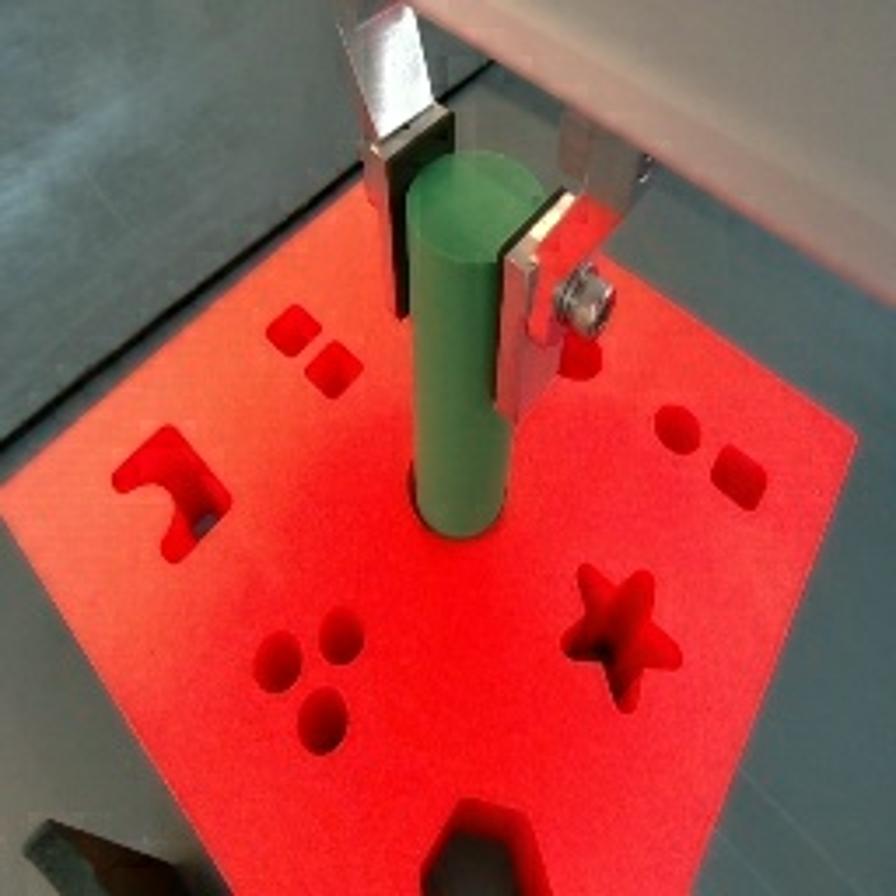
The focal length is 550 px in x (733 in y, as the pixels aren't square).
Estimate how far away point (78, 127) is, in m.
0.262
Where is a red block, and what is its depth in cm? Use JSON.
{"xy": [327, 687], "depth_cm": 16.2}
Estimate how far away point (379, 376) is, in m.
0.213
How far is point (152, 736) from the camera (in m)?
0.154
